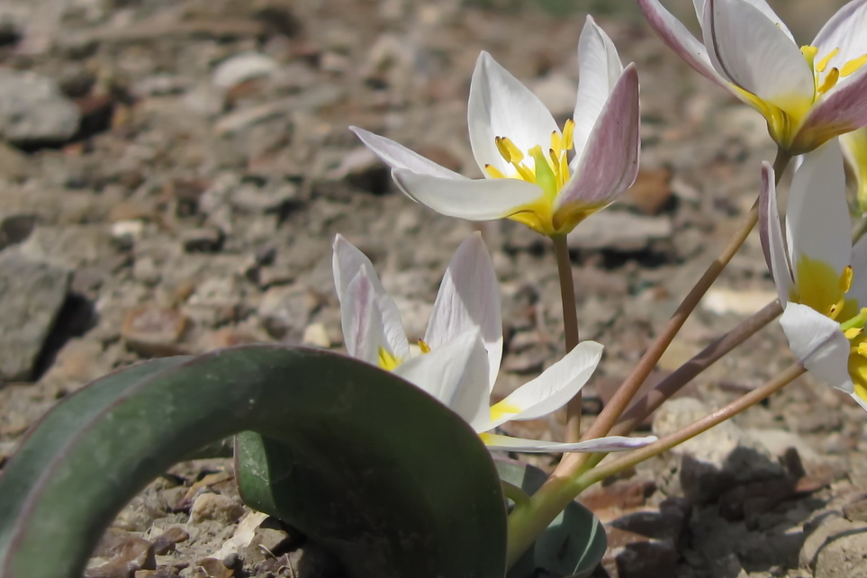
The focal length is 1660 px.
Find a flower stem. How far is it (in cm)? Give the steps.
Pixel: (578, 483)
Endpoints: (510, 530), (802, 366)
Span in pixels = sqrt((802 - 510)^2 + (530 - 366)^2) = 335 px
True span: about 5.6 cm
Distance from the camera = focal length * true span / span in pixels = 1660 * 5.6 / 335 = 27.7 cm
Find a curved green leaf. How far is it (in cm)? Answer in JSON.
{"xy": [550, 555], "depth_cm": 29.6}
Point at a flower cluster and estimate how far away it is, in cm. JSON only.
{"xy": [812, 245], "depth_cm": 28.2}
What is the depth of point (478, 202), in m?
0.273
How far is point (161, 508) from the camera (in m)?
0.317
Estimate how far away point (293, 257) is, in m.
0.438
